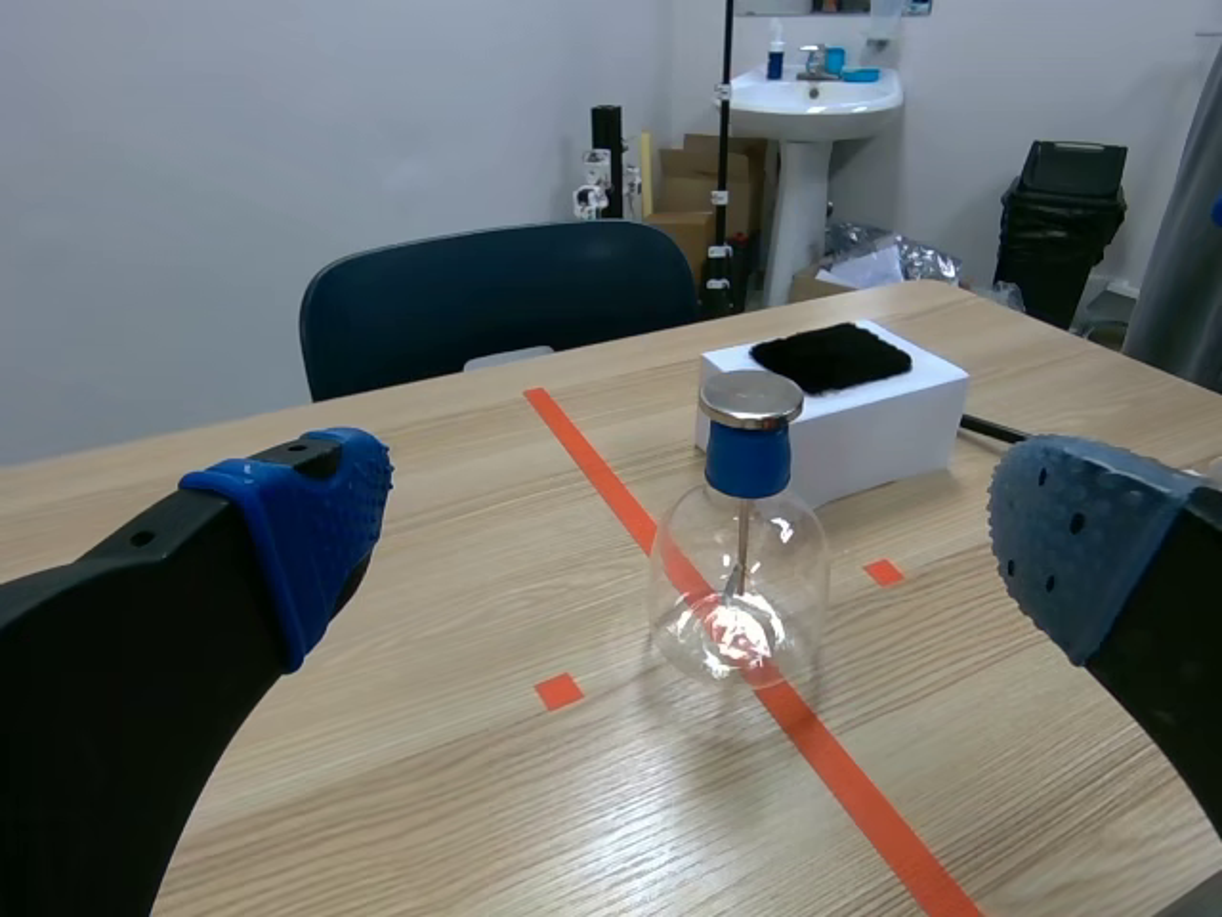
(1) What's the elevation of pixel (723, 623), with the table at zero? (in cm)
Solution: 4.9
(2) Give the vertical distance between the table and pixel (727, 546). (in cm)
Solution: 8.6
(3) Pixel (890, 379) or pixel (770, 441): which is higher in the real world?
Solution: pixel (770, 441)
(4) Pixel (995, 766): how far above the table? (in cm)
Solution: 0.0
